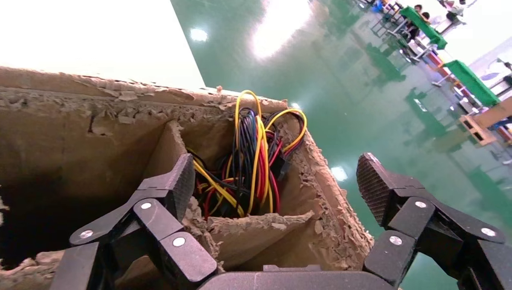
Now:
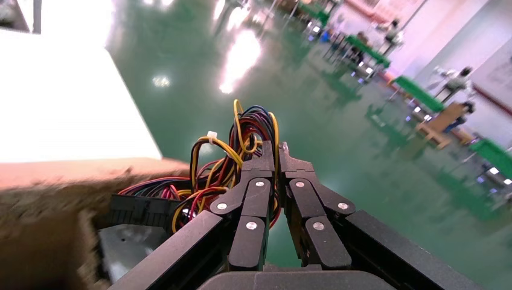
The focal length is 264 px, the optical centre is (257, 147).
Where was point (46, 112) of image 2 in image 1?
[106, 37]
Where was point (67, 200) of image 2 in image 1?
[161, 107]
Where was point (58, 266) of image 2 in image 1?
[132, 179]
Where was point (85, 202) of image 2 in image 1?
[176, 114]
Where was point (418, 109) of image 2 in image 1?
[466, 99]
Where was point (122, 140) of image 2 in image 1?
[175, 77]
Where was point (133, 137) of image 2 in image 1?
[185, 76]
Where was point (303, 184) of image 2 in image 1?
on the gripper
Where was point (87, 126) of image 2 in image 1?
[143, 58]
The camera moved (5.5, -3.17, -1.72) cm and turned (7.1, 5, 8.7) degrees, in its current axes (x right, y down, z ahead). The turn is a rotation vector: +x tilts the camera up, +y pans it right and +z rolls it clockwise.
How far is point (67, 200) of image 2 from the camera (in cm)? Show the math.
Match in image 1: (161, 107)
Lens distortion: small
With the camera's turn undone = (161, 107) rotated by (-7.1, -5, -8.7) degrees = (132, 156)
Disparity in x = 132 - 67 = 65 px
Pixels from centre = 132 - 257 = -125 px
Depth = (focal length * move right - pixels from centre * move ahead) / disparity = (264 * 5.5 - (-125) * (-1.72)) / 65 = (1452 - 215) / 65 = 1237 / 65 = 19.0 cm
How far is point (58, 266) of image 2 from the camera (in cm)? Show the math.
Match in image 1: (132, 179)
Lens distortion: small
With the camera's turn undone = (132, 179) rotated by (-7.1, -5, -8.7) degrees = (108, 237)
Disparity in x = 108 - 58 = 50 px
Pixels from centre = 108 - 257 = -149 px
Depth = (focal length * move right - pixels from centre * move ahead) / disparity = (264 * 5.5 - (-149) * (-1.72)) / 50 = (1452 - 256.28) / 50 = 1195.72 / 50 = 23.9 cm
